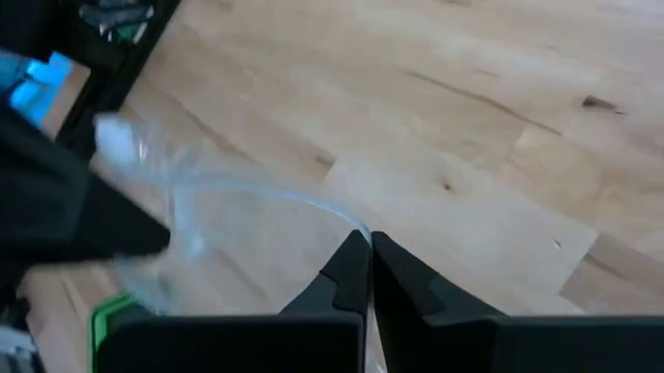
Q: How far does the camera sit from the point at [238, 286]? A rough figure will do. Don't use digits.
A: thirty centimetres
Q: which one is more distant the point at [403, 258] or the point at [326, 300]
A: the point at [403, 258]
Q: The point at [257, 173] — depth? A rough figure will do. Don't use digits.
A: thirty-two centimetres
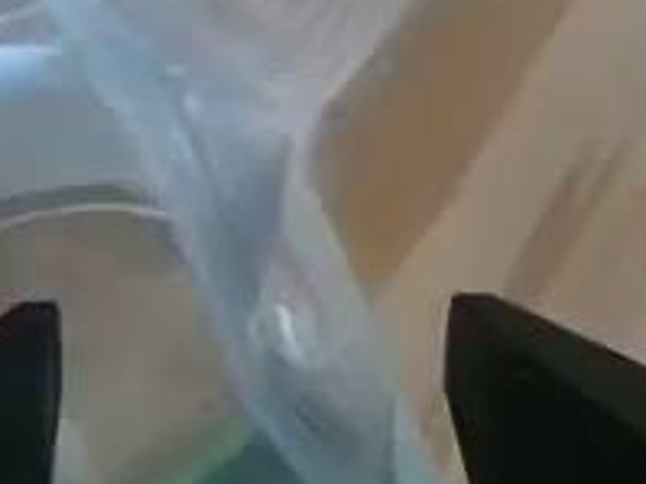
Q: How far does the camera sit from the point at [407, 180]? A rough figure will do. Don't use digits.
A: seventeen centimetres
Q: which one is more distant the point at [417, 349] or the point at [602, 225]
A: the point at [602, 225]
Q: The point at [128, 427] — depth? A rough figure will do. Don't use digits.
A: fourteen centimetres
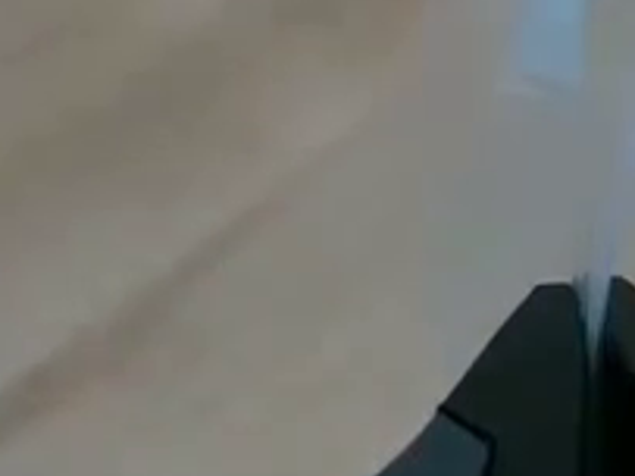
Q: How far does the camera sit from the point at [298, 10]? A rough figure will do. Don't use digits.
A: twenty-four centimetres
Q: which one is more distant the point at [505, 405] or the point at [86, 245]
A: the point at [86, 245]
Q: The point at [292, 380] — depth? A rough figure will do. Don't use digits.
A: twenty-six centimetres
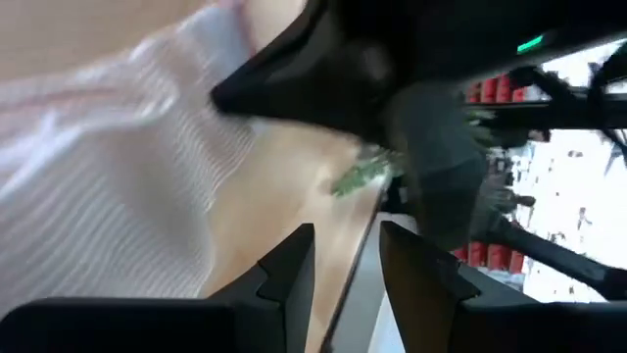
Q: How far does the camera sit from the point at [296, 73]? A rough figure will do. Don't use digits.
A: thirteen centimetres
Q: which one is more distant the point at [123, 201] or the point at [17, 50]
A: the point at [123, 201]
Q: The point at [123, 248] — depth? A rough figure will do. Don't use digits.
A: twelve centimetres
